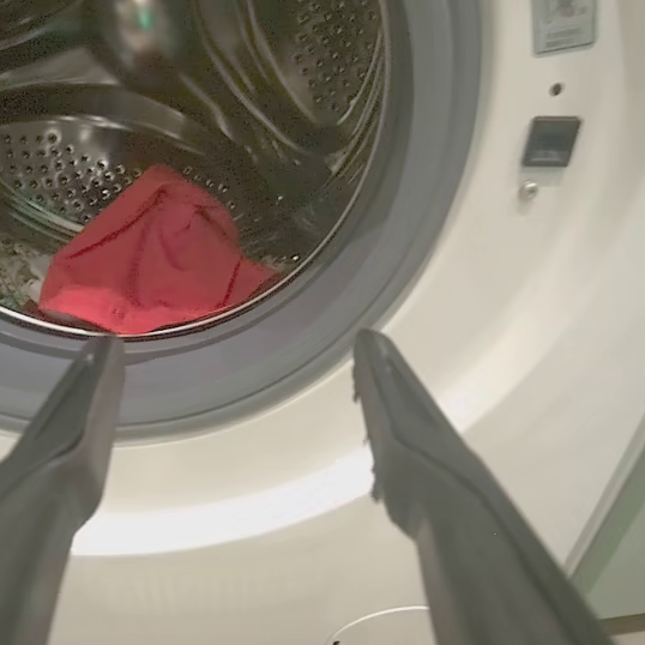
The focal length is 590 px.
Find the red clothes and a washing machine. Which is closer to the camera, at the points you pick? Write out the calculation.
Red clothes: pixel (152, 253), depth ≈ 43.1 cm
Washing machine: pixel (632, 284), depth ≈ 27.6 cm
Depths: 27.6 < 43.1
Closer to the camera: washing machine
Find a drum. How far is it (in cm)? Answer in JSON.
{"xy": [67, 46], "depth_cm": 54.5}
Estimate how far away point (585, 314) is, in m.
0.283
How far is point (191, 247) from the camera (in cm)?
43.5
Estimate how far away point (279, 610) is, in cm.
41.0
